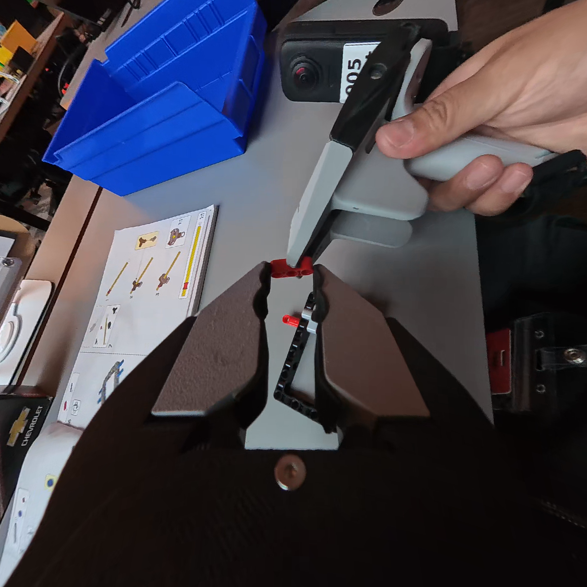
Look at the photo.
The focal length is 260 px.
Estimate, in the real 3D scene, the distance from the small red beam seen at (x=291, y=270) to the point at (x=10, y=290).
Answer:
About 46.5 cm
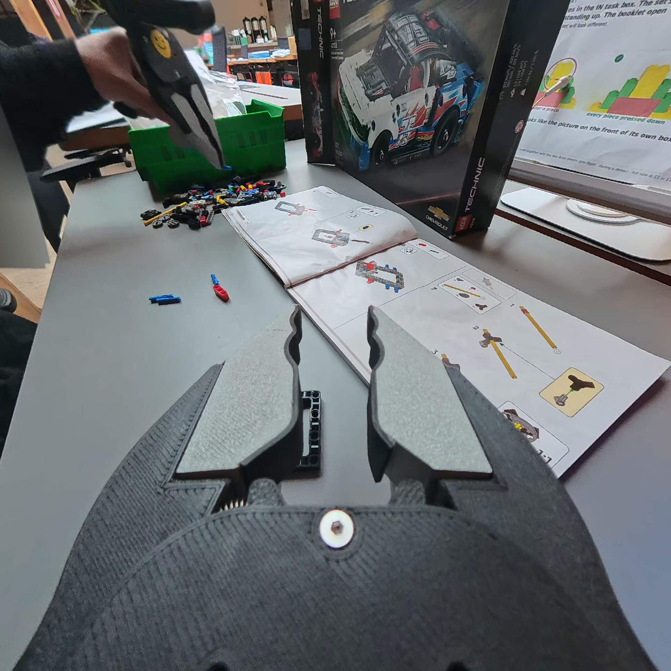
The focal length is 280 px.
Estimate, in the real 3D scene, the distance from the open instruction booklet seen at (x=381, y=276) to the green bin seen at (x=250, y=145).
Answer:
About 45.7 cm
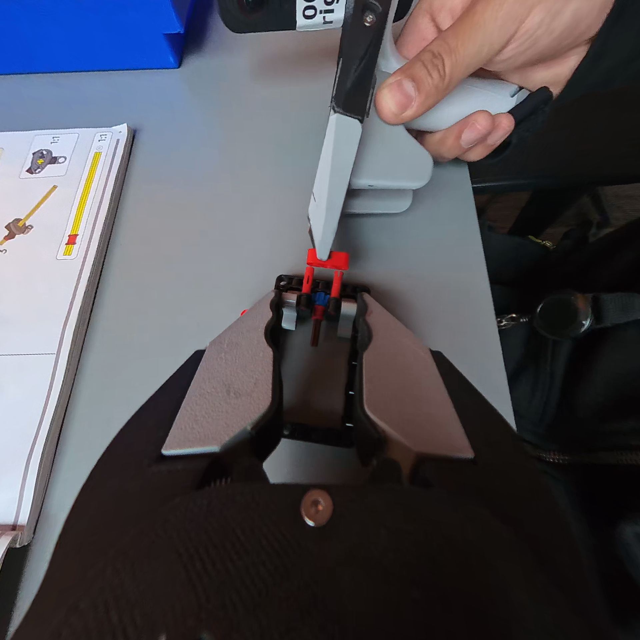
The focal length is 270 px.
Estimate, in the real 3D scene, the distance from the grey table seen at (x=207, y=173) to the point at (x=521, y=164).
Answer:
About 26.7 cm
